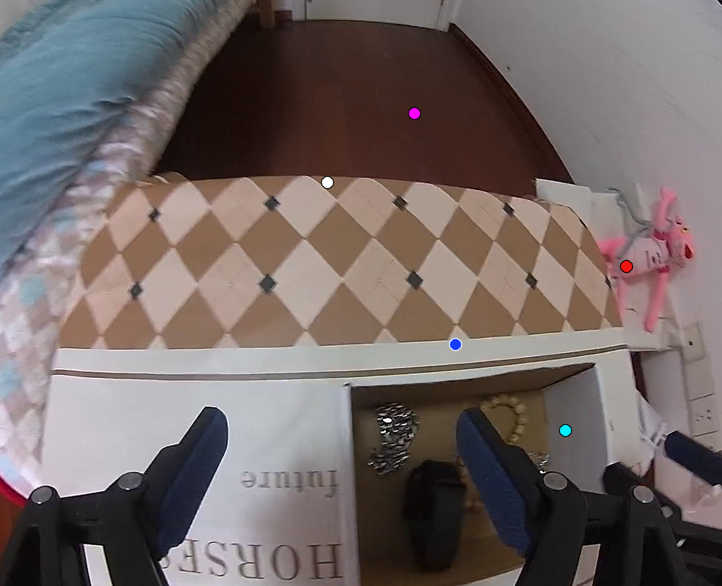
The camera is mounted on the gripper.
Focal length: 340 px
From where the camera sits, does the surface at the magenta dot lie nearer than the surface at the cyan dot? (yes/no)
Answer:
No.
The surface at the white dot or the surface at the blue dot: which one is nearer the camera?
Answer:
surface at the blue dot
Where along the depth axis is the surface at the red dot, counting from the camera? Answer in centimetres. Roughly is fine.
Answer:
62
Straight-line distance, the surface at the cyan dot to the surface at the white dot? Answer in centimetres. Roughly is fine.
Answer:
30
